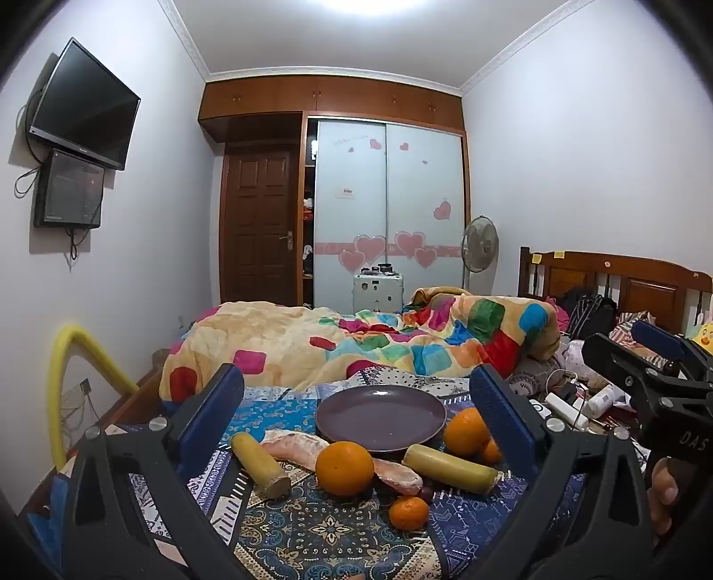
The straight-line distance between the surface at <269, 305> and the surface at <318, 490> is 0.98 m.
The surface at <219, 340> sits 0.74 m from the camera.
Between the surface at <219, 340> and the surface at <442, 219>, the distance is 2.12 m.
